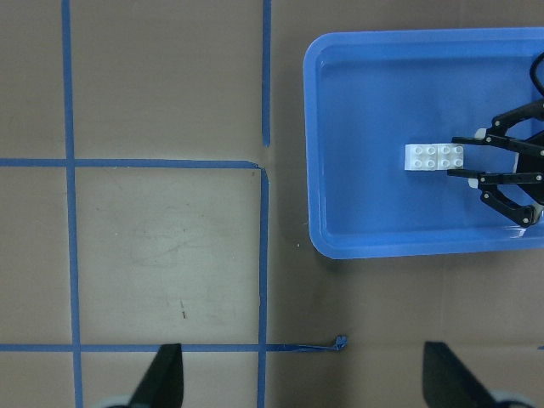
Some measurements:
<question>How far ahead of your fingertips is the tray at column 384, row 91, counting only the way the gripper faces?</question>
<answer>35.1 cm more.</answer>
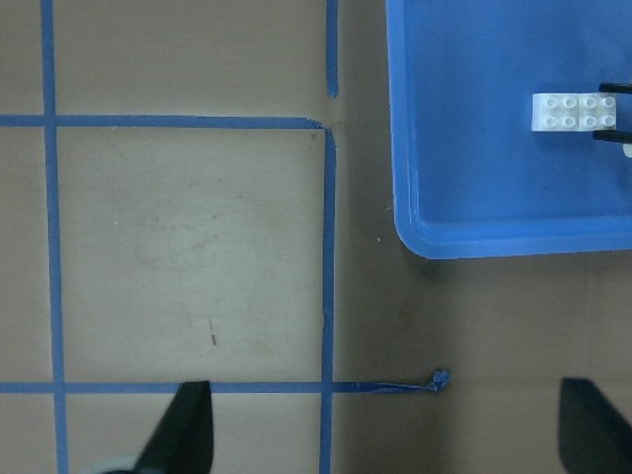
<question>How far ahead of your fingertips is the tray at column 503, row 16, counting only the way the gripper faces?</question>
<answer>35.2 cm more.</answer>
